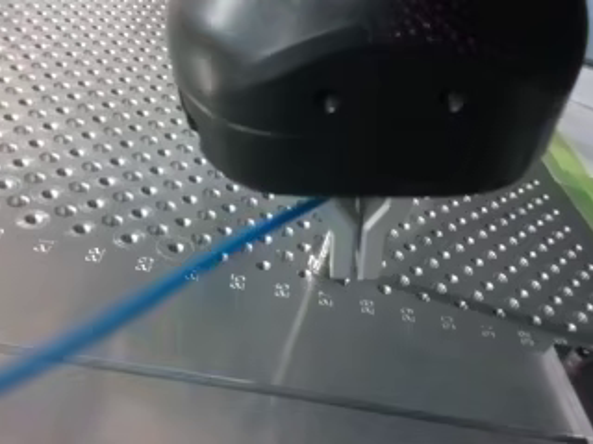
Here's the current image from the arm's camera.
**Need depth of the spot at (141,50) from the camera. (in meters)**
0.427 meters

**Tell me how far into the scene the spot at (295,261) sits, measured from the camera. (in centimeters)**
26.8 centimeters

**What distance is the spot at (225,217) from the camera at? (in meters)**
0.282 meters

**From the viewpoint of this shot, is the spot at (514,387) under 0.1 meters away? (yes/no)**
no

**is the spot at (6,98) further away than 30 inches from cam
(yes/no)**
no

